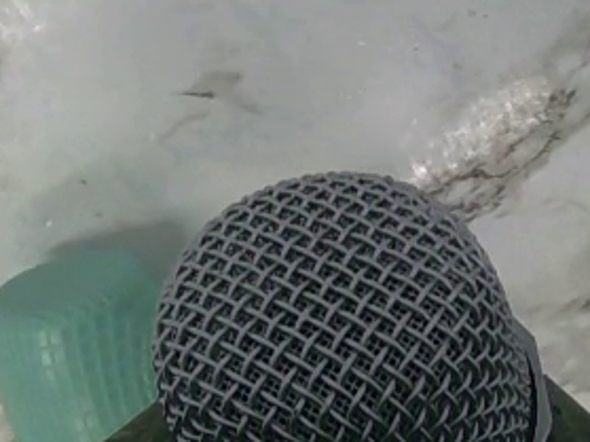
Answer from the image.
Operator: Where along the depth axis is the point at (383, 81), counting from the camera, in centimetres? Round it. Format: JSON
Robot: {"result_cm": 21}
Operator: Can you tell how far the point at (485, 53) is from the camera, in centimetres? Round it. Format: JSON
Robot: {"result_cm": 21}
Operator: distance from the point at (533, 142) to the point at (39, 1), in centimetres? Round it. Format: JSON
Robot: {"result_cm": 12}
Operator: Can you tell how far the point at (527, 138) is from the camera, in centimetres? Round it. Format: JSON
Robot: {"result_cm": 21}
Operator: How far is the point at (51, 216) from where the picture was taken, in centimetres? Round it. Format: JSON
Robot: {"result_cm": 21}
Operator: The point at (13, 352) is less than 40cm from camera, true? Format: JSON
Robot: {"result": true}
